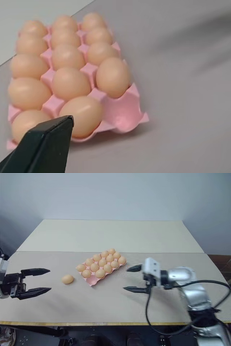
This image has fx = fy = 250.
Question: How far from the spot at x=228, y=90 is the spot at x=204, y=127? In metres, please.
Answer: 0.079 m

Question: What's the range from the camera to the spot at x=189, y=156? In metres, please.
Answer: 0.240 m

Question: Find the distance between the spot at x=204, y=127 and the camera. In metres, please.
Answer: 0.268 m

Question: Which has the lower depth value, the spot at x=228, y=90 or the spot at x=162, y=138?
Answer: the spot at x=162, y=138

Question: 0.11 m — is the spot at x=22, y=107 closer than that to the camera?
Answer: no

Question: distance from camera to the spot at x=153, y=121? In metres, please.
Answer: 0.279 m

